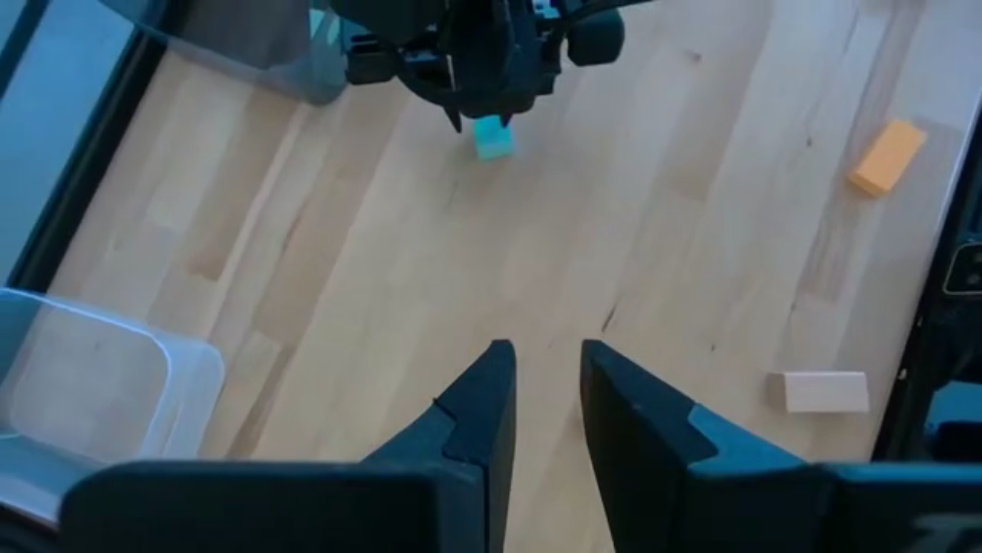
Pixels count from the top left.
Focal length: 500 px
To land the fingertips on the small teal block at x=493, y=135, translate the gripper 13 millimetres left, 29 millimetres up and 341 millimetres forward.
